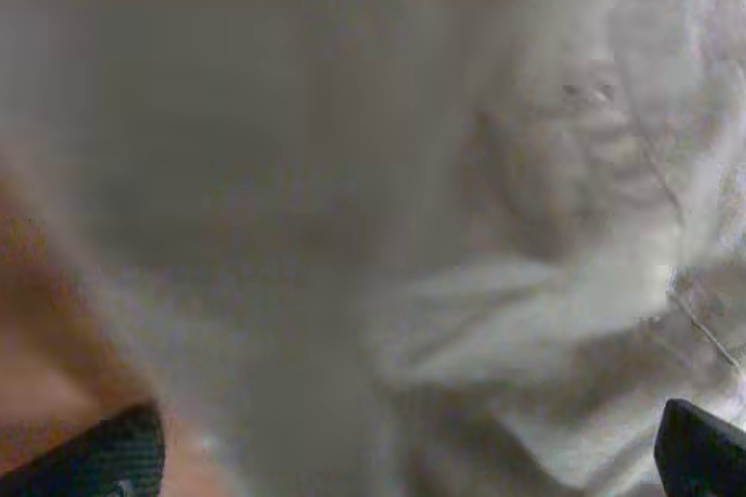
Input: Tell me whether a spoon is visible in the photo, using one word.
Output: No
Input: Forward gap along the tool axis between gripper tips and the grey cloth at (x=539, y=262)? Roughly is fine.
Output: 6 centimetres
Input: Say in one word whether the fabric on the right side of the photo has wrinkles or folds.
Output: Yes
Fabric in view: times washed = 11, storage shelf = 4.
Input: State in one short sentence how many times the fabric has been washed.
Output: The fabric has been washed 11 times.
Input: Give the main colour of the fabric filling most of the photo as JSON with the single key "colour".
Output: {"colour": "grey"}
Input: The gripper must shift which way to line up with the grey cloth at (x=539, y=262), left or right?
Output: right
